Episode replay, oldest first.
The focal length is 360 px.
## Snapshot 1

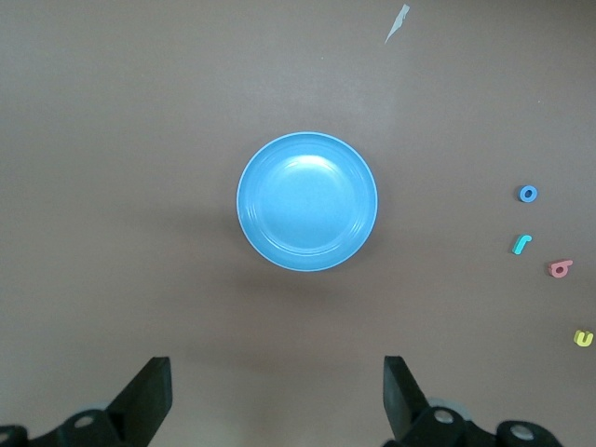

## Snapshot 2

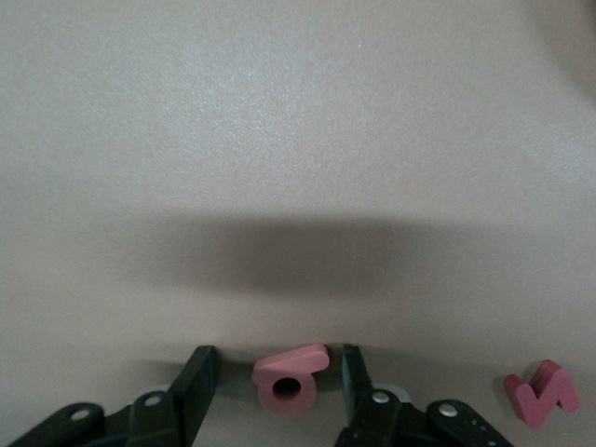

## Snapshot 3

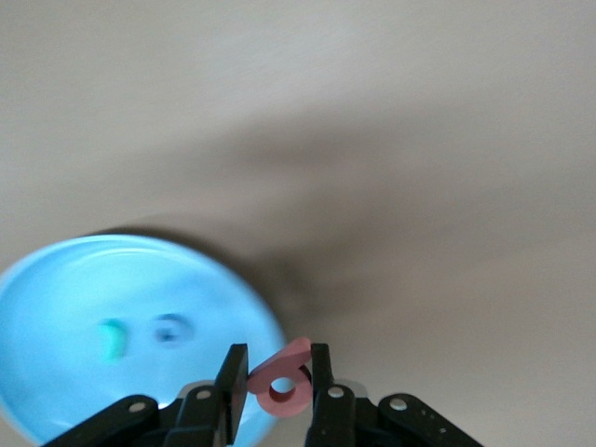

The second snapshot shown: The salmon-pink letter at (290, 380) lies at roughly 16 cm from the camera.
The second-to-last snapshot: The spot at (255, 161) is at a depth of 14 cm.
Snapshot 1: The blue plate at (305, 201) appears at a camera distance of 52 cm.
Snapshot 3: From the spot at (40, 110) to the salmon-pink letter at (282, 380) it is 20 cm.
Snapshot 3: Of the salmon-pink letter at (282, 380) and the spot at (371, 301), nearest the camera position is the salmon-pink letter at (282, 380).
